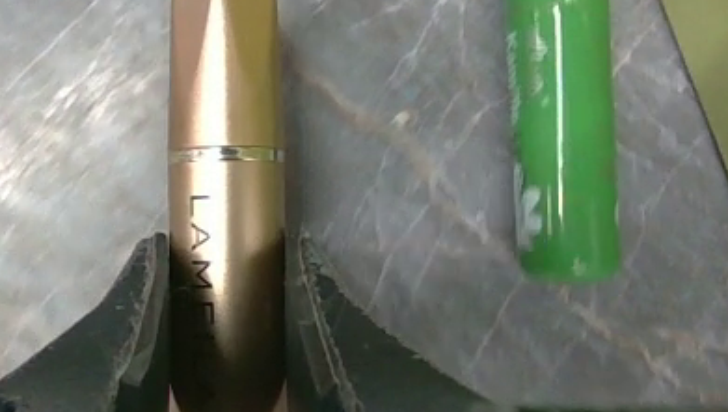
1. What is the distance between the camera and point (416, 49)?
Looks like 170 mm.
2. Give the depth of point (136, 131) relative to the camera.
Around 164 mm.
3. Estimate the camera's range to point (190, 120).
Point (190, 120) sits about 132 mm away.
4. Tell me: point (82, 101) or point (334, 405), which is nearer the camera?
Point (334, 405) is closer.
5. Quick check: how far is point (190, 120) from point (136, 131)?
~37 mm
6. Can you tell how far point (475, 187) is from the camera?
Roughly 171 mm.
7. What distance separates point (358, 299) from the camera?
Looks like 168 mm.
